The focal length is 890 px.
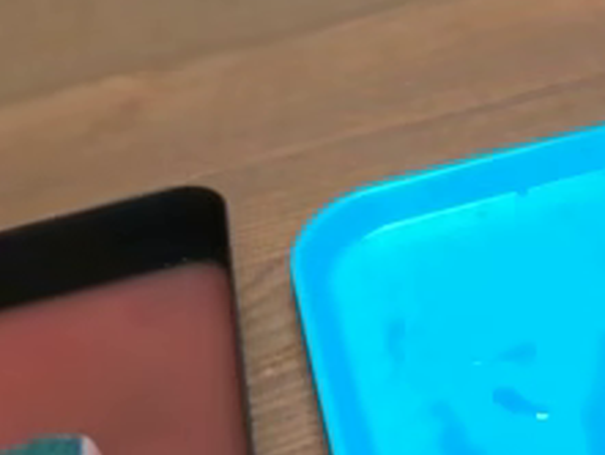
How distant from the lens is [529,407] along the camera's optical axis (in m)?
0.309

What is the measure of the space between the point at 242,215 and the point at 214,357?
0.337 ft

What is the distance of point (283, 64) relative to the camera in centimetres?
57.7

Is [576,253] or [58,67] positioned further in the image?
[58,67]

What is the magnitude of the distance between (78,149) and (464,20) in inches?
10.25

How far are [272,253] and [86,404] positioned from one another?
106 millimetres

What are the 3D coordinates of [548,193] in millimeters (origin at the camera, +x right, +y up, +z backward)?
(111, 16, -400)

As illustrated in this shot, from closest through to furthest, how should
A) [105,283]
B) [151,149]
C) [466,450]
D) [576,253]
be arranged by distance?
[466,450] → [576,253] → [105,283] → [151,149]

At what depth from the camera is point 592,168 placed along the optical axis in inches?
16.04

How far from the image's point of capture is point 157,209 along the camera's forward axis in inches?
15.40

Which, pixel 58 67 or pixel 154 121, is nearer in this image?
pixel 154 121

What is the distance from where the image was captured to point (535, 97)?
478 millimetres

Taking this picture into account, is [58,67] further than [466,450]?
Yes

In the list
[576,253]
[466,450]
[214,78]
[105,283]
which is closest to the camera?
[466,450]

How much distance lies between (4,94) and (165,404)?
35.5cm

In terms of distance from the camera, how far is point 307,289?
36.9cm

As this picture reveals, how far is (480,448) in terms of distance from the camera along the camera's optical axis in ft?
0.985

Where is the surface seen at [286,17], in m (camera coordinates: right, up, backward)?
(-0.012, 0.147, -0.614)

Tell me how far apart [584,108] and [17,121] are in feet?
1.185

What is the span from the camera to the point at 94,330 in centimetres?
38.7

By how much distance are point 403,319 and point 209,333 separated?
0.260 ft

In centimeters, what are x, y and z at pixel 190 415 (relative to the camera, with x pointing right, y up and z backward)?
(-4.1, -6.8, -33.7)

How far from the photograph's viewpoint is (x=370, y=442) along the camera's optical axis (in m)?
0.310
